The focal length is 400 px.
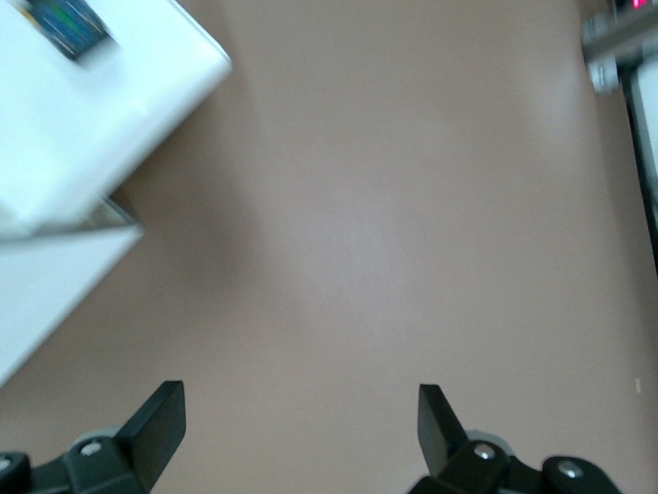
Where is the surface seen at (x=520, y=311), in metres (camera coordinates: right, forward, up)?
(0.244, 0.510, -0.081)

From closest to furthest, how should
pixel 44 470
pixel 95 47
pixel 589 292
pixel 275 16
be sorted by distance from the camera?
1. pixel 44 470
2. pixel 95 47
3. pixel 275 16
4. pixel 589 292

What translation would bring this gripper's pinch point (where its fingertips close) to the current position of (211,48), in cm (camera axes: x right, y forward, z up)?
(-8.2, 14.0, 21.3)

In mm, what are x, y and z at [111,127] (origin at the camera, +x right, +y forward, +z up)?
(-169, 303, 93)

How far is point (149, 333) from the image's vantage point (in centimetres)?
46.3

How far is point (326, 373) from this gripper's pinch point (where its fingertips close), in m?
0.340

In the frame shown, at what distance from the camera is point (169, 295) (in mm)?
461

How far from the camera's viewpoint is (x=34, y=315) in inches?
15.79

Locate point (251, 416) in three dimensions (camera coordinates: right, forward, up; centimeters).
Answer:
(-9.8, 48.6, -20.5)

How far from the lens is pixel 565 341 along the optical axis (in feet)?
1.708

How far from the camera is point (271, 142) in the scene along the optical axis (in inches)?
18.00

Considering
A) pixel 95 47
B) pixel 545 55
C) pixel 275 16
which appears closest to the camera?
pixel 95 47

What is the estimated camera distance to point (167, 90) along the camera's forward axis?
0.305 metres

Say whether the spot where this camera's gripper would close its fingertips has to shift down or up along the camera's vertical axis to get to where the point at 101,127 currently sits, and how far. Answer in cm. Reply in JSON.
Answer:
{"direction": "up", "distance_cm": 15.3}

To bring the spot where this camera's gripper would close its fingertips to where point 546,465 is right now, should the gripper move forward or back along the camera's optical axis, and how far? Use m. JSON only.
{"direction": "back", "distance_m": 0.065}

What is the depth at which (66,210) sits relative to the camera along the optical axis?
1.040ft

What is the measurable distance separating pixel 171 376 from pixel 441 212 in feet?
1.247

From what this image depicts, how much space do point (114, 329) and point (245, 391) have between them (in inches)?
6.64

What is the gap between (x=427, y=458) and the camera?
13.4 centimetres

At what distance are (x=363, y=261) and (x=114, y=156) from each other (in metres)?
0.284

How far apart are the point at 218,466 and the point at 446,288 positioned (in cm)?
35.8

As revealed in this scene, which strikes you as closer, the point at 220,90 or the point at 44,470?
the point at 44,470

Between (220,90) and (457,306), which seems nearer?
(220,90)

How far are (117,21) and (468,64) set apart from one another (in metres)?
0.372

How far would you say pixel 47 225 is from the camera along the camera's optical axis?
312mm

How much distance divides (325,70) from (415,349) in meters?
0.353

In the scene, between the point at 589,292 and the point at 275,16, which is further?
the point at 589,292
